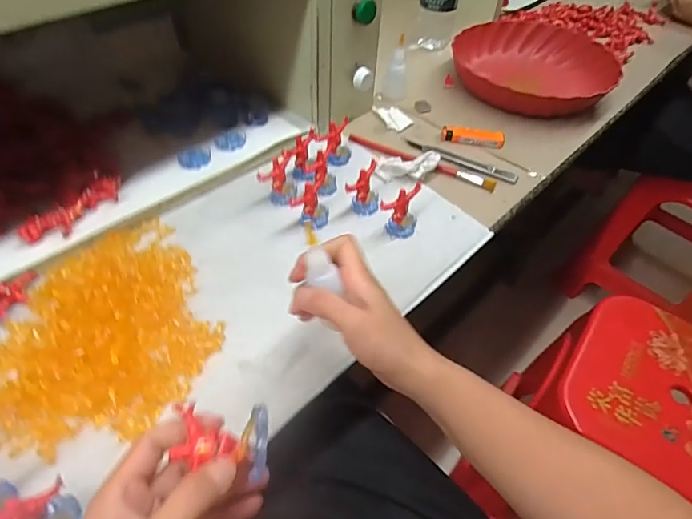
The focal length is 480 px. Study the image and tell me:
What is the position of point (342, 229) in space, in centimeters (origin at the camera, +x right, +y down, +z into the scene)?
(-0.4, -3.3, 52.1)

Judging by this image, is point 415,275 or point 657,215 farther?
point 657,215

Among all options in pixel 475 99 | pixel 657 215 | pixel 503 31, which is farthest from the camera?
pixel 657 215

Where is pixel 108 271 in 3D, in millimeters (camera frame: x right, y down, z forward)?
(-218, 11, 436)

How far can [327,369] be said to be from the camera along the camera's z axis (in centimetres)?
40.1

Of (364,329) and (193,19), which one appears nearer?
(364,329)

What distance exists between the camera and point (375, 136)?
65.0 centimetres

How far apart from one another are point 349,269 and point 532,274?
1.10m

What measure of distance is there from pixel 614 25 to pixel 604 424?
2.429 feet

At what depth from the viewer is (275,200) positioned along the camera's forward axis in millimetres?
542

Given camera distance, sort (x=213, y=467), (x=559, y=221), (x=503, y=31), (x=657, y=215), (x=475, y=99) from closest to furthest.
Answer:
1. (x=213, y=467)
2. (x=475, y=99)
3. (x=503, y=31)
4. (x=559, y=221)
5. (x=657, y=215)

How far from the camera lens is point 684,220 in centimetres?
138.6

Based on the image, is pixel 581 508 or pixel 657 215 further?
pixel 657 215

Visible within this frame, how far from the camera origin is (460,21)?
0.85 metres

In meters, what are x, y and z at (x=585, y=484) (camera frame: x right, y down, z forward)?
(0.144, 0.136, 0.287)

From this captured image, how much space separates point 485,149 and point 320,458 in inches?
16.99

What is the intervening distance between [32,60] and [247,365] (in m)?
0.45

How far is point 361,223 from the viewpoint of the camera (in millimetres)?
529

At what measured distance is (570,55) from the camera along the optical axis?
0.78 metres

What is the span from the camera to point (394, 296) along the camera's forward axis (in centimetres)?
46.6

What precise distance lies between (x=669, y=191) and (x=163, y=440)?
124.8 centimetres

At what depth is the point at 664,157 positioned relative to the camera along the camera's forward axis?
1.09m

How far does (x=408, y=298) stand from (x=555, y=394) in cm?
36.3
